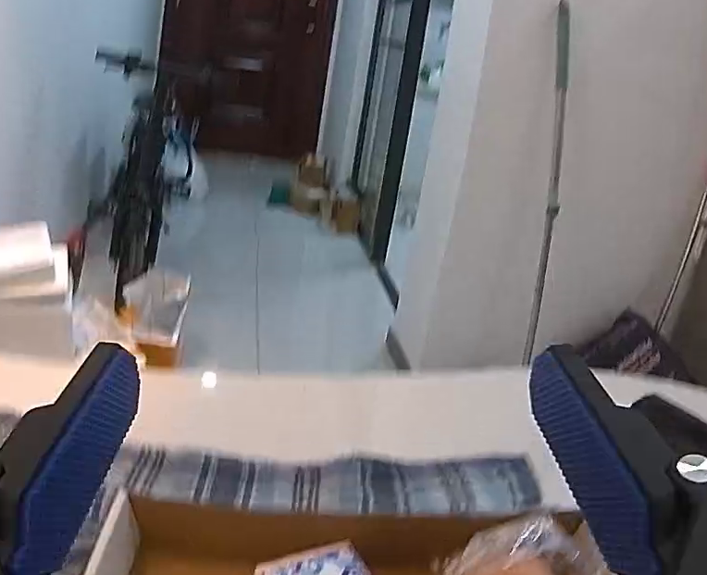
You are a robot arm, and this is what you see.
- In terms of distance from the camera, does the spot at pixel (448, 120) exceed the spot at pixel (253, 337)? Return a boolean.
- false
- which one closer to camera, the spot at pixel (316, 387) or the spot at pixel (209, 329)?
- the spot at pixel (316, 387)
- What's the depth to the spot at pixel (513, 506)?
- 0.34 metres
